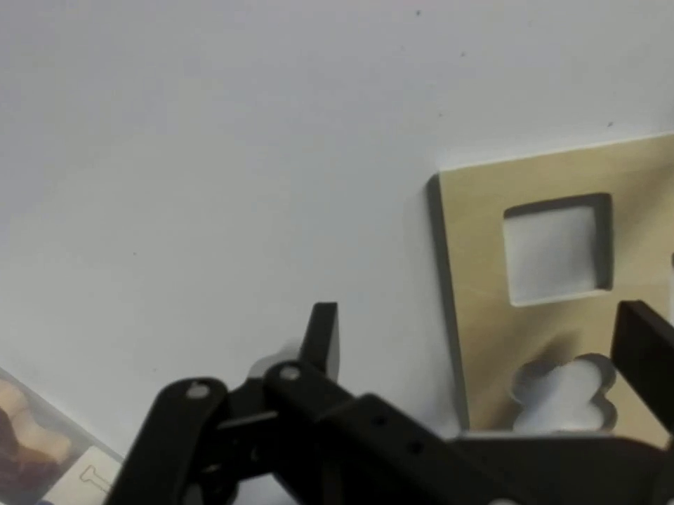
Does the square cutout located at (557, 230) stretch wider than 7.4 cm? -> no
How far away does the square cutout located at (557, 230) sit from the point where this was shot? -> 0.169 m
